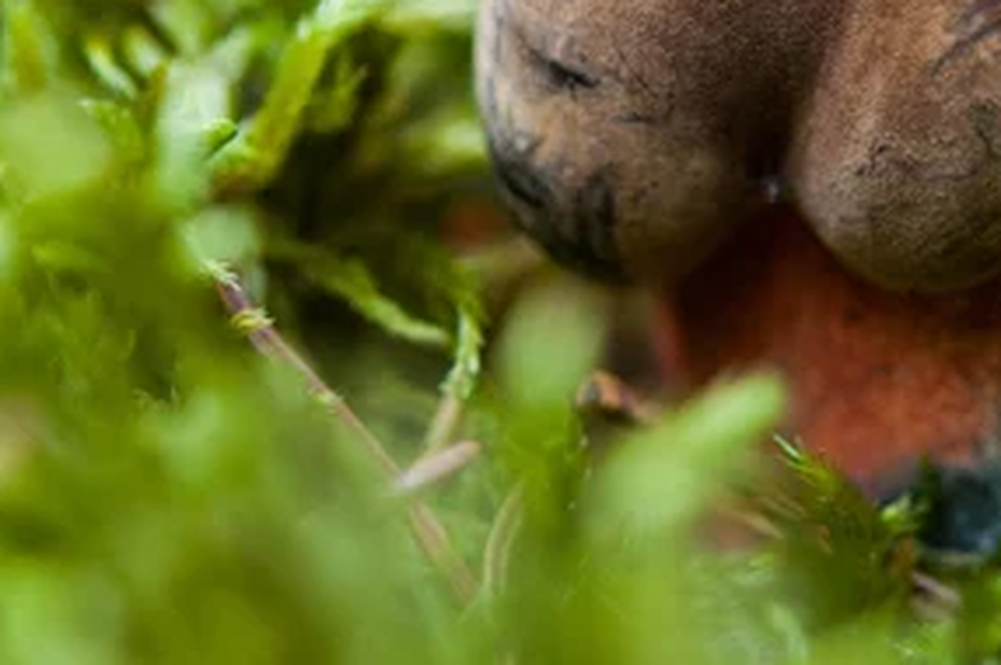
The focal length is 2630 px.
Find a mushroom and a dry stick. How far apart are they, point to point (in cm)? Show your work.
Mushroom: pixel (974, 26), depth ≈ 14.5 cm
Dry stick: pixel (348, 421), depth ≈ 14.7 cm
Gap in the image plane ≈ 4.1 cm
Depth gap = 14.7 - 14.5 = 0.2 cm
Straight-line distance = √(gap in the image plane² + depth gap²) = √(4.1² + 0.2²) = 4.1 cm
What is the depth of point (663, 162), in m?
0.16
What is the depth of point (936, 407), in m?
0.16
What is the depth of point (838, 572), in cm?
15.0
